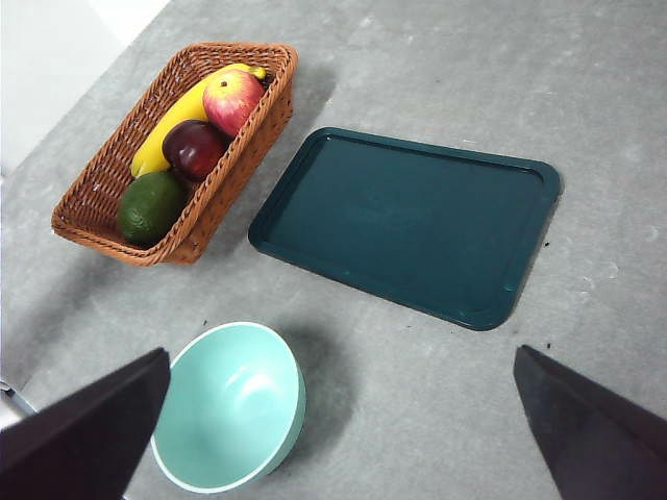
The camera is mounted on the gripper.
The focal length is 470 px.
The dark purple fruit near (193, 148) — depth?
0.494 m

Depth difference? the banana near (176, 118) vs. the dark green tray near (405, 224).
0.114 m

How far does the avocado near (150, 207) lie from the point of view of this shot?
0.471 m

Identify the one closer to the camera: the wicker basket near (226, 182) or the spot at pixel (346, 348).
The spot at pixel (346, 348)

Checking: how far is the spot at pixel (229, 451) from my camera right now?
0.359 m

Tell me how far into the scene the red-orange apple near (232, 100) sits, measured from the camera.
0.497 m

